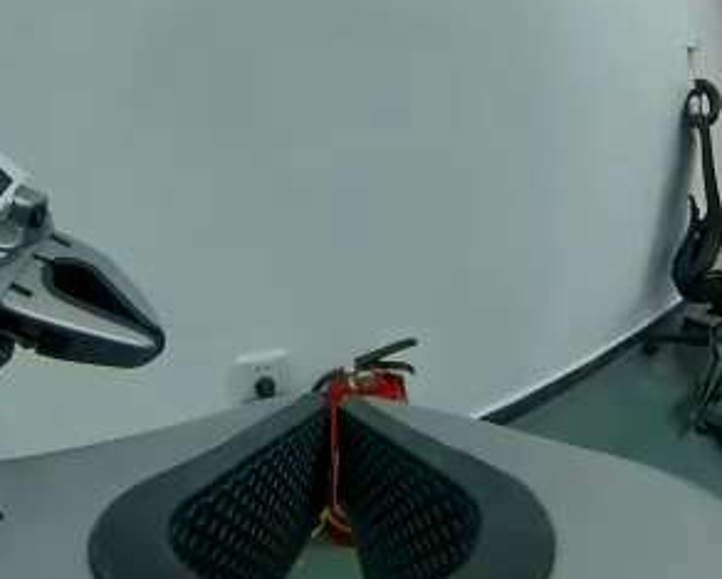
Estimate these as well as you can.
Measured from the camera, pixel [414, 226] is 69.2 centimeters away.
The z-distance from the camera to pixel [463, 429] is 9.6 centimeters.
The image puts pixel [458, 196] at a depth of 71.8 centimeters.
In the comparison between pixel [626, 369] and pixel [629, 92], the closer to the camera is pixel [629, 92].
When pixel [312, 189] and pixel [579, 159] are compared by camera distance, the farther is pixel [579, 159].
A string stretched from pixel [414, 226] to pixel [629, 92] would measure 88.6 centimeters.
